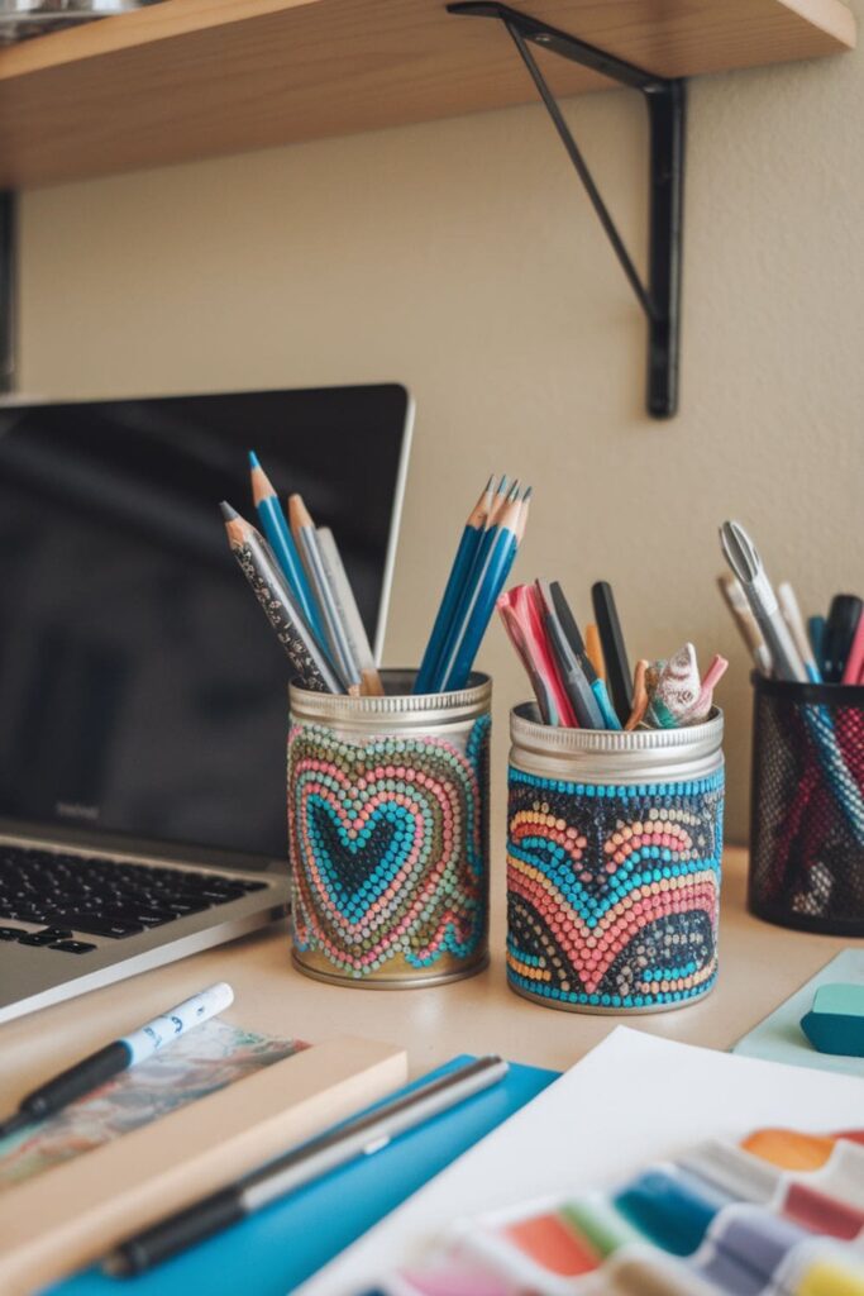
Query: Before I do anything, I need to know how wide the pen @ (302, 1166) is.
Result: 0.4 inches
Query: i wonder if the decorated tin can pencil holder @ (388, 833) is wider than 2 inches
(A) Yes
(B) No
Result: A
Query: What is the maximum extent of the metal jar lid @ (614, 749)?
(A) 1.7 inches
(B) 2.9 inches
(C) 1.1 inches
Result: B
